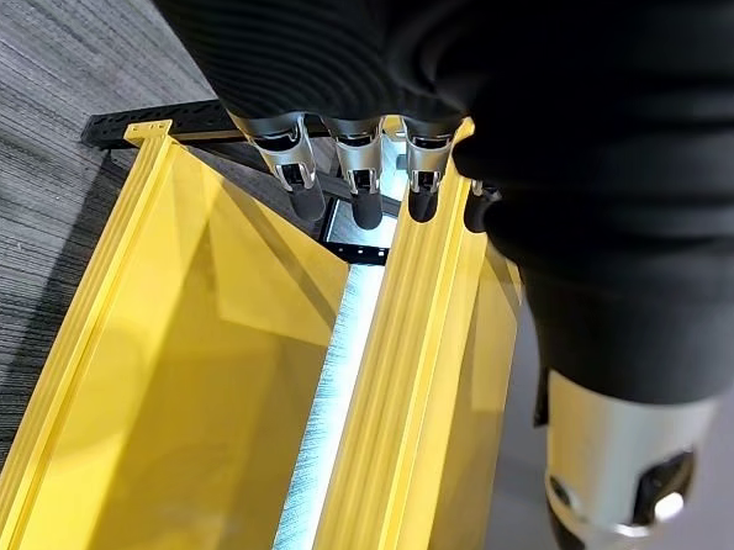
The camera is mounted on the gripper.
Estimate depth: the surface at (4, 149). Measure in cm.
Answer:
48.0 cm.
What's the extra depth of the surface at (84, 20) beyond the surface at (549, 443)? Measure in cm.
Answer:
I'd say 48.2 cm.
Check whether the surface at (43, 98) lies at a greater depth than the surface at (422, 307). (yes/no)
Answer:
yes
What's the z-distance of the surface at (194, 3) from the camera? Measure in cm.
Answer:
Its depth is about 6.8 cm.
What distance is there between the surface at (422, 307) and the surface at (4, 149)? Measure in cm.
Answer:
Straight line: 55.2 cm.
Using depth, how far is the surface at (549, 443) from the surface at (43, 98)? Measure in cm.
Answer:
Approximately 67.2 cm.
